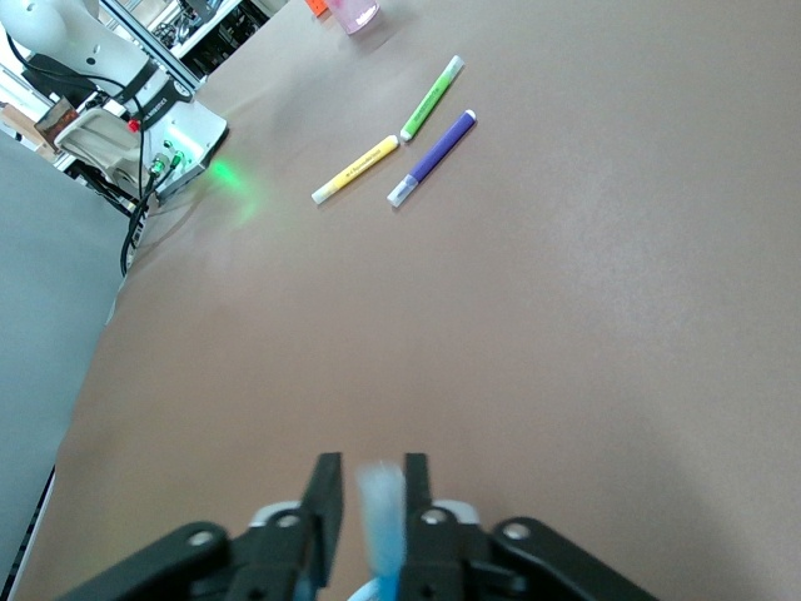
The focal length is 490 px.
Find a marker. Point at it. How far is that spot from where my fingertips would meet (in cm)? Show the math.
Where the fingertips would meet: pixel (371, 478), depth: about 16.4 cm
Marker: pixel (466, 122), depth: about 52.2 cm
Forward = object depth - fingertip depth = 52.2 - 16.4 = 35.8 cm
Right of the fingertips: about 7.8 cm
Down from the fingertips: about -25.5 cm
Distance = sqrt(forward^2 + right^2 + down^2) = sqrt(35.8^2 + 7.8^2 + (-25.5)^2) = 44.6 cm
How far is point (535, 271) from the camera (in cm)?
37.0
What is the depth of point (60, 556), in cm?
53.2
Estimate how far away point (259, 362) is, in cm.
51.5
